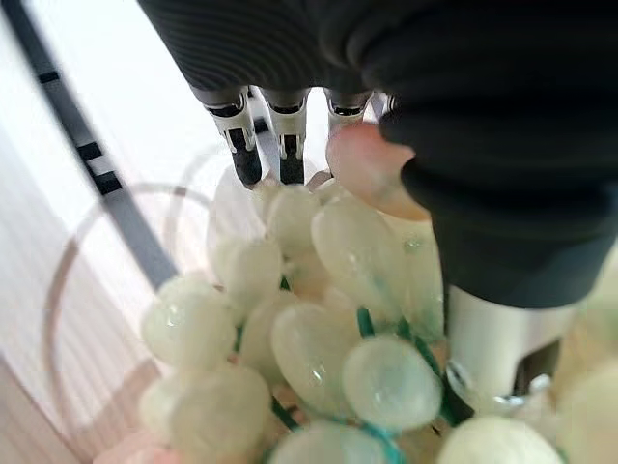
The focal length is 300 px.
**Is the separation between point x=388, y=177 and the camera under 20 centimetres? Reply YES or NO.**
YES

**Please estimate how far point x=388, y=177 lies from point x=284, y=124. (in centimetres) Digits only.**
5.3

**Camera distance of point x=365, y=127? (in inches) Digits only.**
4.2

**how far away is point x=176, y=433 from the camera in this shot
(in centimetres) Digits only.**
8.2

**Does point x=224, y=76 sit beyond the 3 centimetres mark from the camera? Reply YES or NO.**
YES

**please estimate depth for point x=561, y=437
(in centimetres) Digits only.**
7.5

